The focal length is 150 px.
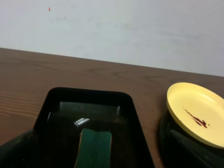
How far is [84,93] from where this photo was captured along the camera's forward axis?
342mm

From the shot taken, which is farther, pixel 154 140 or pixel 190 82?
pixel 190 82

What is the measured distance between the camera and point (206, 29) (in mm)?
547

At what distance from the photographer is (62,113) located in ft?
1.056

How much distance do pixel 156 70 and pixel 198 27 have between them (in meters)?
0.201

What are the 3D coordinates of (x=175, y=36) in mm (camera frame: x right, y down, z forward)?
(224, -169, 556)

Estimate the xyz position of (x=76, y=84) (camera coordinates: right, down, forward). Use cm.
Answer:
(-10.3, 0.2, 43.3)

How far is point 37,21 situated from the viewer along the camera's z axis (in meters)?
0.516

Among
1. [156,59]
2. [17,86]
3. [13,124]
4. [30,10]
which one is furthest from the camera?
[156,59]

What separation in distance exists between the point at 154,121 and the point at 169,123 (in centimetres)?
3.2

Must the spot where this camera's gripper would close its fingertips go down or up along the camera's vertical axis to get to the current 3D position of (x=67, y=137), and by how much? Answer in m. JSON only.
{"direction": "down", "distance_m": 0.065}

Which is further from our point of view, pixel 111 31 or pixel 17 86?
pixel 111 31

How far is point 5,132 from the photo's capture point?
264 mm

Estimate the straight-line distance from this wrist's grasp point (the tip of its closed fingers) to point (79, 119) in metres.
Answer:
0.235

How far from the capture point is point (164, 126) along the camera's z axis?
13.35 inches

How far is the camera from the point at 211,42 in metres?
0.573

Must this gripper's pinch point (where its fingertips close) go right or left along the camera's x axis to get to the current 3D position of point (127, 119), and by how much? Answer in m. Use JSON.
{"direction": "right", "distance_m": 0.042}

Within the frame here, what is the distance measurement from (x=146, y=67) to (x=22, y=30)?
0.490 metres

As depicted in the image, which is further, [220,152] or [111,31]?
[111,31]

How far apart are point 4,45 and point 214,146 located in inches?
28.53

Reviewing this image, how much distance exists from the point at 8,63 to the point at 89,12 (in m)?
0.321

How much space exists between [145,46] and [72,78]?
0.296 metres

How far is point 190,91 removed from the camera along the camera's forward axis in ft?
1.387

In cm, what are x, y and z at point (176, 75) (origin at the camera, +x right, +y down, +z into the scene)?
(24.4, -3.3, 59.3)

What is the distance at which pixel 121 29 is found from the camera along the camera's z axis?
533 mm

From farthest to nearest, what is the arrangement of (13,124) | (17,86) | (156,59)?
(156,59) > (17,86) > (13,124)

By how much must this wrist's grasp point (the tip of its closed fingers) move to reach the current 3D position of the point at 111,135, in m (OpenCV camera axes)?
(0.007, 0.066, 0.203)
